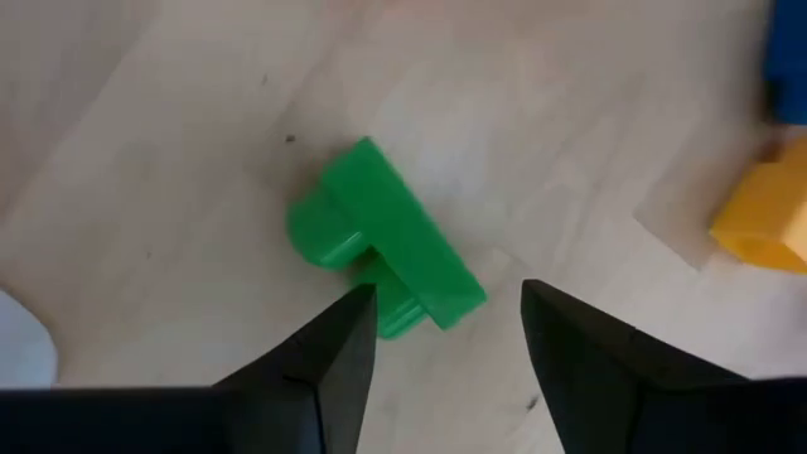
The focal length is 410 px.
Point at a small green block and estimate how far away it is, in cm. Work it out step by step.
Location: (377, 242)
Edges: (320, 175), (426, 317)
Size in pixels = sqrt((426 - 320)**2 + (317 - 175)**2) = 177 px
True size ~ 5.3 cm
Depth = focal length * true size / size in pixels = 410 * 5.3 / 177 = 12.3 cm
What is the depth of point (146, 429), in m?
0.036
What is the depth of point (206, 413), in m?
0.036
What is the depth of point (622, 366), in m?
0.063
